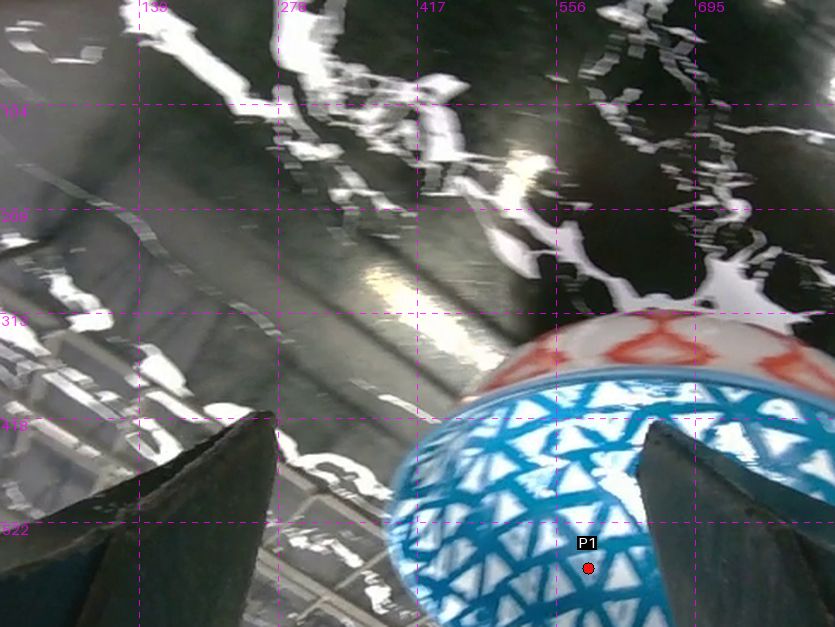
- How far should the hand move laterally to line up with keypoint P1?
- right by 3.7 centimeters
